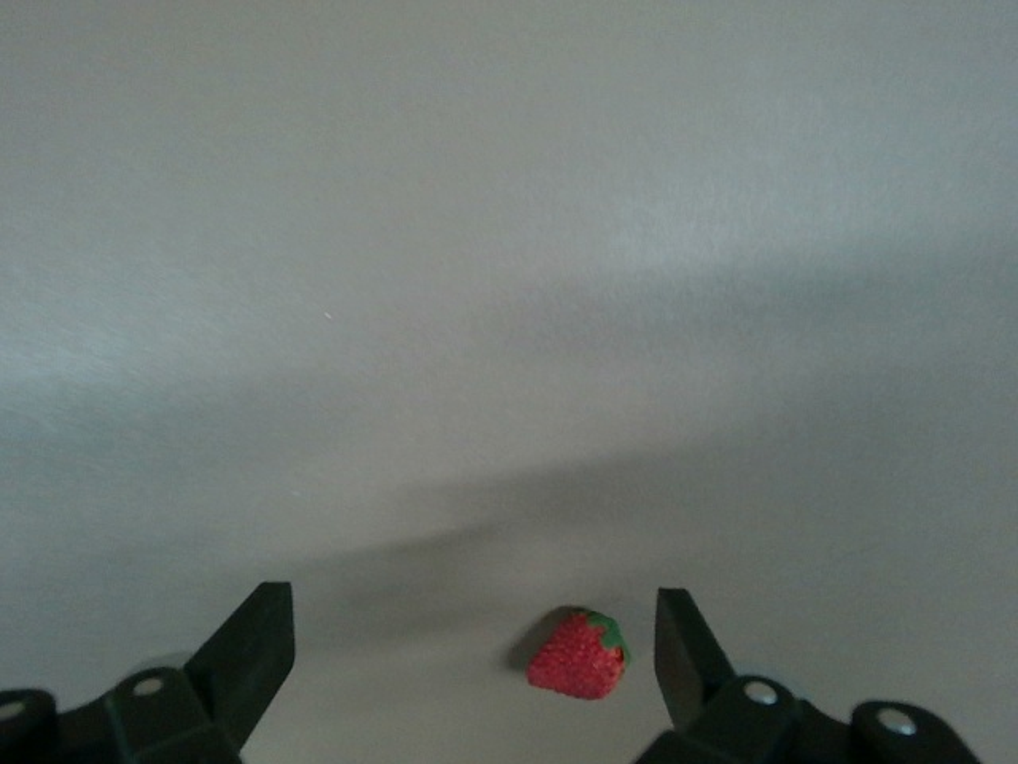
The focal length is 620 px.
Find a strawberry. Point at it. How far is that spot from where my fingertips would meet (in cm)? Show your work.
Where the fingertips would meet: pixel (475, 622), depth ~ 16.4 cm
Strawberry: pixel (581, 661), depth ~ 22.8 cm
Forward = object depth - fingertip depth = 22.8 - 16.4 = 6.4 cm
Right of the fingertips ~ 3.5 cm
Down from the fingertips ~ 3.9 cm
Straight-line distance = sqrt(forward**2 + right**2 + down**2) = sqrt(6.4**2 + 3.5**2 + 3.9**2) = 8.3 cm
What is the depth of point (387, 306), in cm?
23.2
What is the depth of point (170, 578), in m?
0.232
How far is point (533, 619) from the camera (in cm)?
25.0
